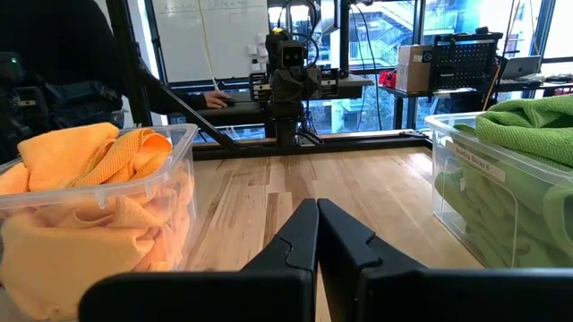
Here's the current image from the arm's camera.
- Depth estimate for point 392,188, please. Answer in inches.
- Approx. 21.6 in
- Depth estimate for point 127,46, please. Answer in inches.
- Approx. 25.8 in
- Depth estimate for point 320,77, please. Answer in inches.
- Approx. 22.3 in
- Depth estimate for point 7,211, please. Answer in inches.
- Approx. 10.0 in
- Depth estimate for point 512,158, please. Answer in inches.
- Approx. 10.2 in
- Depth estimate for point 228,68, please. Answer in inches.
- Approx. 129.4 in
